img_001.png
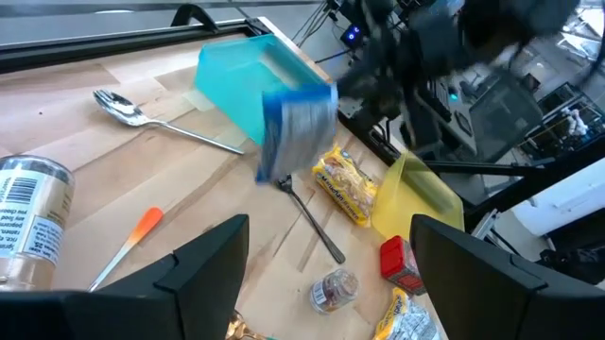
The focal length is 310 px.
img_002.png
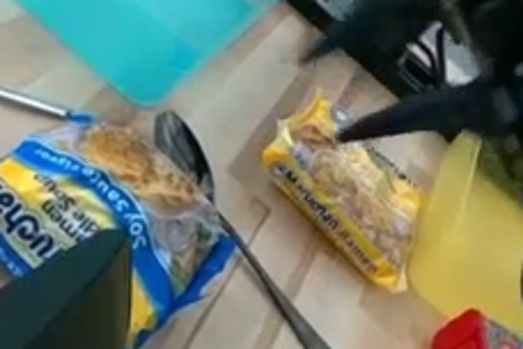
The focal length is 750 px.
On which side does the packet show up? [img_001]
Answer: right
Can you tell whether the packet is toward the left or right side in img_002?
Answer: right
